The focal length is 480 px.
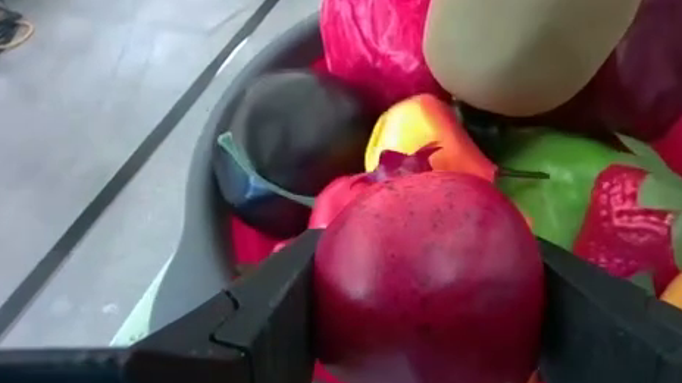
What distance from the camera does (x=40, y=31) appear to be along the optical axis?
2359mm

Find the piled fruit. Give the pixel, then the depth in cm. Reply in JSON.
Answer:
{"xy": [535, 62], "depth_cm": 10.5}

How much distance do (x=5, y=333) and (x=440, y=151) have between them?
1.666 metres

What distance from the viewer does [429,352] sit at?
75mm

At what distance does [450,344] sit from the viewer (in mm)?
74

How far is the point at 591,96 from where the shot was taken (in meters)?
0.133

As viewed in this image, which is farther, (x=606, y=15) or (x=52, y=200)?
(x=52, y=200)

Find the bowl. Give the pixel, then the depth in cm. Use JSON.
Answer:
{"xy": [205, 238], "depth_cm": 14.6}

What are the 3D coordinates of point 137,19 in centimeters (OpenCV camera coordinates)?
(-96.2, -81.7, 228.7)

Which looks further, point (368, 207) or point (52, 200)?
point (52, 200)

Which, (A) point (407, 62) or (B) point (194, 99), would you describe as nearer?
(A) point (407, 62)

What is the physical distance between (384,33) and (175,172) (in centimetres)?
162.1

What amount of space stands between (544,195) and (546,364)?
0.056 metres

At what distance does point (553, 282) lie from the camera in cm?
8.3

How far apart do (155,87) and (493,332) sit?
2.085 meters

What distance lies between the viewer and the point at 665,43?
0.415 ft

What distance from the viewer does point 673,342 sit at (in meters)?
0.058

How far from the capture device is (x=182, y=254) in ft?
0.476

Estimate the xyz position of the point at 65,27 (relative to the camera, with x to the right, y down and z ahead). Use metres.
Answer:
(-1.324, -0.795, 2.345)
